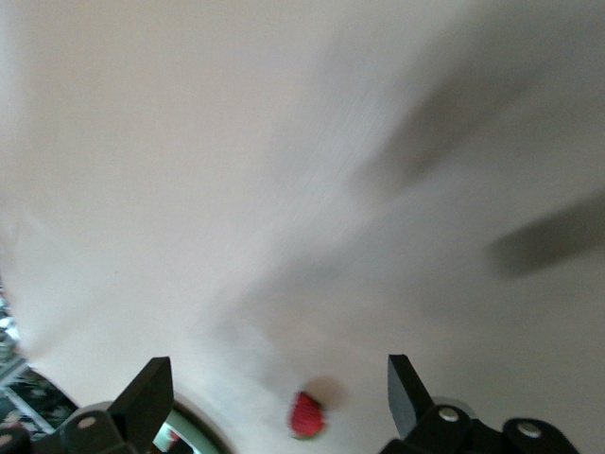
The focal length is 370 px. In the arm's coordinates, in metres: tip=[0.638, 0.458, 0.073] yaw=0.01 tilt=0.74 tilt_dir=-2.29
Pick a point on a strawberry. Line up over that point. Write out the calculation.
Strawberry: at (305, 421)
Spot straight below the gripper: (346, 269)
Error right in the picture ≈ -0.020 m
Error up in the picture ≈ -0.173 m
Picture right, in the arm's axes = (cos(yaw), sin(yaw)) = (cos(0.01), sin(0.01)) = (1.000, 0.010)
Picture up, in the arm's axes = (-sin(yaw), cos(yaw)) = (-0.010, 1.000)
Move = error right × picture right + error up × picture up = -0.020 × (1.000, 0.010) + (-0.173) × (-0.010, 1.000) = (-0.018, -0.173) m
Goal = tip + move = (0.638, 0.458) + (-0.018, -0.173) = (0.620, 0.285) m
Length of the move = √((-0.018)² + (-0.173)²) = 0.174 m
Lined up to begin with (within 0.02 m)? 0.174 ≥ 0.02, so no
